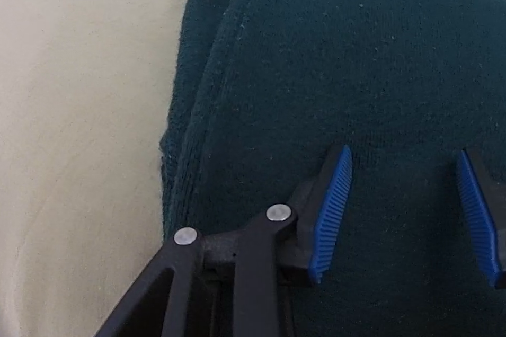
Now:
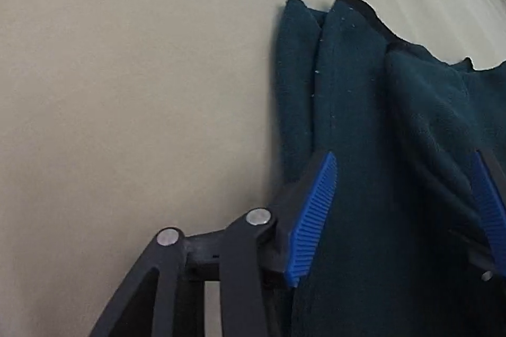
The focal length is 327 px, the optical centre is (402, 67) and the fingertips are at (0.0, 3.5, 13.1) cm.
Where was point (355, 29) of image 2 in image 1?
out of view
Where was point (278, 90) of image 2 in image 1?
[185, 24]
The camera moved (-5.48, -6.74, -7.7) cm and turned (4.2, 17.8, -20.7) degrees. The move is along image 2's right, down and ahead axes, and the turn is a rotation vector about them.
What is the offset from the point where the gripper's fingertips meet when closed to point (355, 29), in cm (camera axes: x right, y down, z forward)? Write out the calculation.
In image 1: out of view, so can't triangulate
Depth ≈ 24.4 cm
Right of the camera = (x − centre x) × depth / focal length = (355 − 402) × 24.4 / 327 = -3.5 cm
Down from the camera = (y − centre y) × depth / focal length = (29 − 67) × 24.4 / 327 = -2.8 cm
From the fingertips = (right, down, depth) − fingertips = (-3.5, -2.8, 24.4) − (0.0, 3.5, 13.1) = (-3.5, -6.3, 11.3) cm
Between the fingers? no
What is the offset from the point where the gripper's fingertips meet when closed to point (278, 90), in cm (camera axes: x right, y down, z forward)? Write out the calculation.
In image 1: (185, 24)
Lens distortion: too large to triangulate
Depth ≈ 17.5 cm
Right of the camera ≈ -7.0 cm
Down from the camera ≈ 1.3 cm
From the fingertips = (right, down, depth) − fingertips = (-7.0, 1.3, 17.5) − (0.0, 3.5, 13.1) = (-7.0, -2.2, 4.4) cm
Between the fingers? no
